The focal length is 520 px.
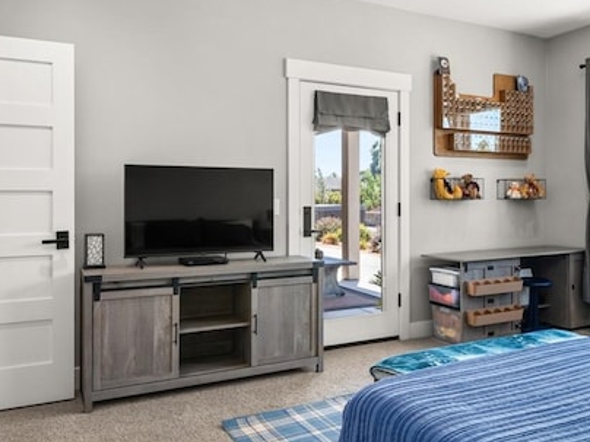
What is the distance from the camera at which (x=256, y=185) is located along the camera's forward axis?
3.55 metres

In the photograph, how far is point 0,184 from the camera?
296 cm

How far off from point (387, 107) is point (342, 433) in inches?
122

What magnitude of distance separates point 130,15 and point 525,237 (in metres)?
3.98

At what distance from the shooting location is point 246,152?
12.3ft

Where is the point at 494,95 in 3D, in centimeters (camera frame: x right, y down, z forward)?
(186, -117, 477)

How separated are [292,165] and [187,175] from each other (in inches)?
34.8

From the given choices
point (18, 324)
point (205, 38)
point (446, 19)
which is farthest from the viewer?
point (446, 19)

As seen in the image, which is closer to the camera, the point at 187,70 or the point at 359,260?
the point at 187,70

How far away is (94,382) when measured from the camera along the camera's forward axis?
117 inches

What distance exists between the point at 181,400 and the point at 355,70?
2.69 metres

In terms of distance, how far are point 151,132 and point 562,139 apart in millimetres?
3817

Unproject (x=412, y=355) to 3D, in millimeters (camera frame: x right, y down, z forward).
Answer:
(580, 657, 2576)

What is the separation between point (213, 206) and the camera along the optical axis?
11.2ft

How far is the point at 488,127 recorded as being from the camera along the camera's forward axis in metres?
4.69

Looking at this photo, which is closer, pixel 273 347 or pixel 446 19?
pixel 273 347

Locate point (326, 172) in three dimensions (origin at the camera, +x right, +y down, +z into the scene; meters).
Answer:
(0.25, -0.38, 4.06)

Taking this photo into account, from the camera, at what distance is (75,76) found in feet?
10.7

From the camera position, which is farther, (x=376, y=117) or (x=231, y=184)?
(x=376, y=117)

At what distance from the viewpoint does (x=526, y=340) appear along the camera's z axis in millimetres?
2671

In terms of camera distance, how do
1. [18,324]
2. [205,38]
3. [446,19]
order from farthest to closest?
1. [446,19]
2. [205,38]
3. [18,324]

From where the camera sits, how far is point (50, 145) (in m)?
3.06

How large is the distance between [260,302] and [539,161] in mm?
3316
